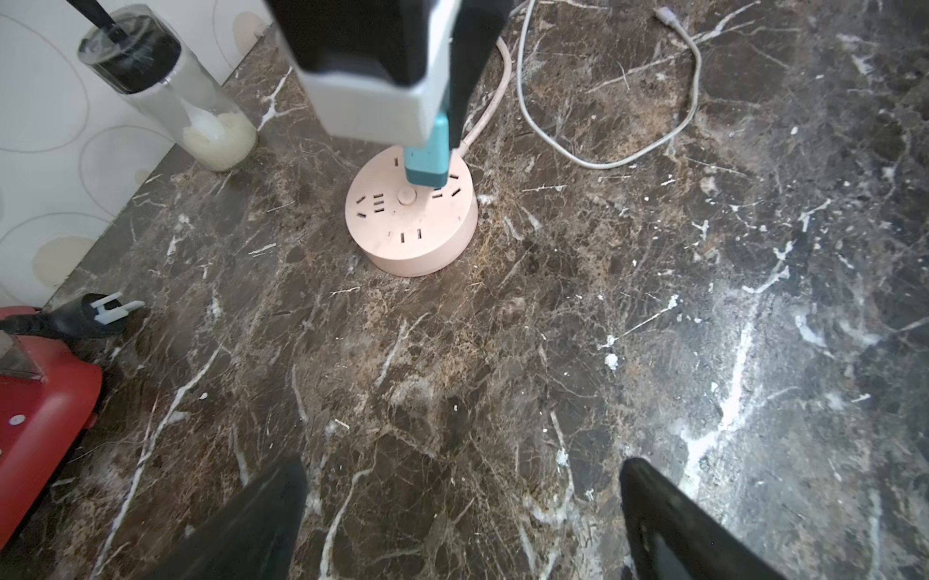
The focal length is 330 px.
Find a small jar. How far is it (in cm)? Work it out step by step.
Position in the image: (156, 73)
Opposite edges: (148, 116), (198, 60)
Size in the image = sqrt((198 - 148)^2 + (116 - 60)^2) = 75 px
Physical size ≈ 6.1 cm
Distance = focal length * physical size / size in the image = 330 * 6.1 / 75 = 26.8 cm
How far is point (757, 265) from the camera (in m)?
0.215
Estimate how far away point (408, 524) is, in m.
0.198
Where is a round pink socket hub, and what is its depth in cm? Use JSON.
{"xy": [411, 224], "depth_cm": 23.7}
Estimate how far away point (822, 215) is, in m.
0.219
